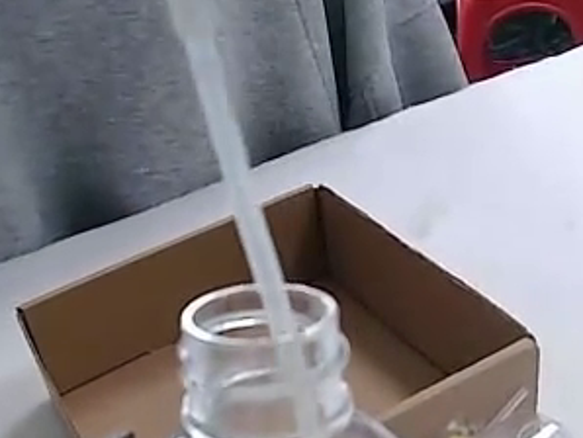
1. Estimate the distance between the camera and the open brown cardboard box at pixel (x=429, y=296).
The range from the camera to the open brown cardboard box at pixel (x=429, y=296) is 40.1 centimeters.
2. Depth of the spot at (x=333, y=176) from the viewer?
The spot at (x=333, y=176) is at a depth of 57.7 centimeters.
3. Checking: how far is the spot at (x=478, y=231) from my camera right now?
Measured from the camera, the spot at (x=478, y=231) is 48.9 centimeters away.
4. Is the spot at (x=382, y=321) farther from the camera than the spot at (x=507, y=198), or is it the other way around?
Of the spot at (x=382, y=321) and the spot at (x=507, y=198), the more remote from the camera is the spot at (x=507, y=198).
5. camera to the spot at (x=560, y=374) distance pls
From the viewpoint of this photo, the spot at (x=560, y=374) is 38.4 centimeters away.
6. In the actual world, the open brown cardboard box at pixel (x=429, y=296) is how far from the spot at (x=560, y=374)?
Measured in 3D, the distance from the open brown cardboard box at pixel (x=429, y=296) to the spot at (x=560, y=374) is 6.4 centimeters.
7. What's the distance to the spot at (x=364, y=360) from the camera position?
Looking through the camera, the spot at (x=364, y=360) is about 41.4 centimeters away.
